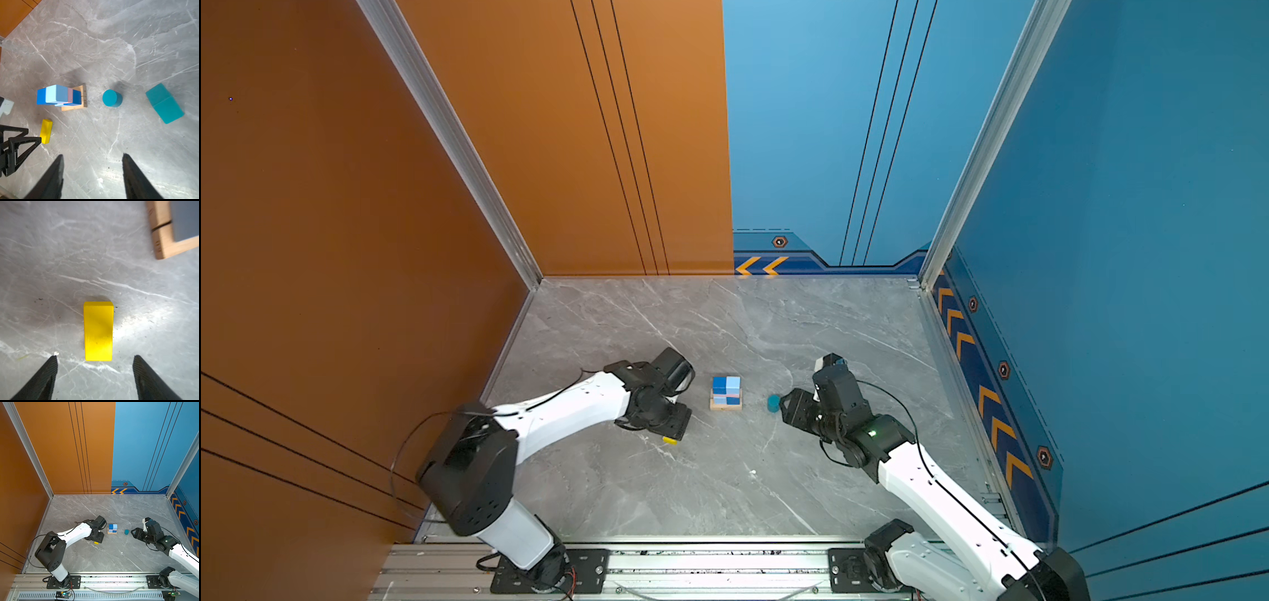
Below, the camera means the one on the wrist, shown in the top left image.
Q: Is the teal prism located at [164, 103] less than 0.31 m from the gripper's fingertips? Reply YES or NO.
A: YES.
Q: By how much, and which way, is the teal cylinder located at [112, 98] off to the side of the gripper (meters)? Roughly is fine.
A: Right 0.04 m.
